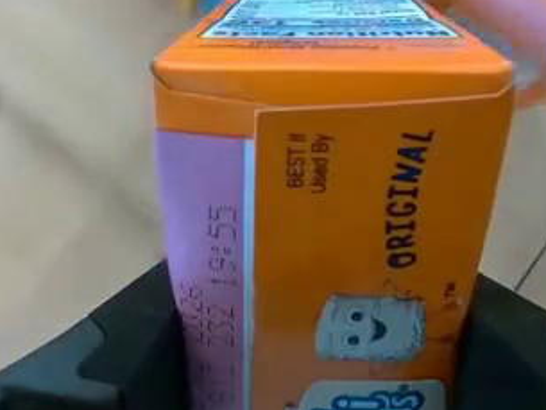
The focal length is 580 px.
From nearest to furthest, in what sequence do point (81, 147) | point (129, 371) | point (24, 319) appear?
point (129, 371) → point (81, 147) → point (24, 319)

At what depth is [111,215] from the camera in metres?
0.366

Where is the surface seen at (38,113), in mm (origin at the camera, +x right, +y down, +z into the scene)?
(-133, -52, 322)

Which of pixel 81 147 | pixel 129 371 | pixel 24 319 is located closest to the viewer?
pixel 129 371

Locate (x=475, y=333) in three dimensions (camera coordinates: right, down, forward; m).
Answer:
(0.027, 0.017, 0.079)

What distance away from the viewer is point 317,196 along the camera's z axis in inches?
2.63

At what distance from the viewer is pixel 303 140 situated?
0.064m

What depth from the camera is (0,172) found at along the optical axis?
360 mm

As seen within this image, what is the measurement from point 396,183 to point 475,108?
12 mm

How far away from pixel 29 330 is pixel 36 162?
0.105 metres

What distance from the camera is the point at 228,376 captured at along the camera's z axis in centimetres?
7.9

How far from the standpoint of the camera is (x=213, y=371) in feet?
0.259

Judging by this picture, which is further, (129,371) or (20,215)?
(20,215)

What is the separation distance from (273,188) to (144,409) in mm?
29

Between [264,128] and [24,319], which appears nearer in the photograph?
[264,128]

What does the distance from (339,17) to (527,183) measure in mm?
298

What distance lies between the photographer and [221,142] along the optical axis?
0.065 m

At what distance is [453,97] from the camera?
0.206 feet

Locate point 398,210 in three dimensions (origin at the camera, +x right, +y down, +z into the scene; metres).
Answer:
(0.014, 0.001, 0.068)

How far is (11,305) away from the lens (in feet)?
1.177

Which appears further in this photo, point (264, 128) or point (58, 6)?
point (58, 6)

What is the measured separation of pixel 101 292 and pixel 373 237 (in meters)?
0.323
